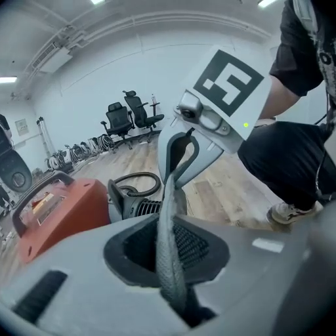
(1) The point at (208, 212) is how far from the camera, in m?
Solution: 0.50 m.
(2) Depth estimate for the point at (129, 97), please. (Unit: m)
Solution: 1.77 m.
(3) So how far away from us is the point at (107, 172) in this picture, in m?
Solution: 1.16 m.
